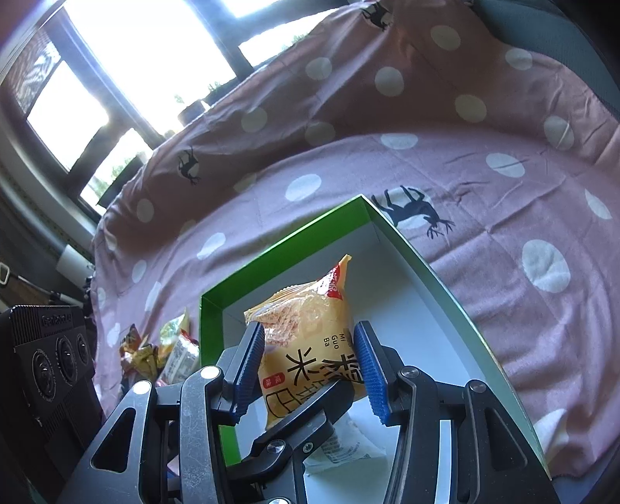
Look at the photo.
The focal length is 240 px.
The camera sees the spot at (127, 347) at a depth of 12.9 inches.
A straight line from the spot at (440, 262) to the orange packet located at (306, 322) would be 6.7 inches long.
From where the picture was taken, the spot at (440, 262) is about 8.5 inches away.
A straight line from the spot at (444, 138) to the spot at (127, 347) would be 26.8 inches long.
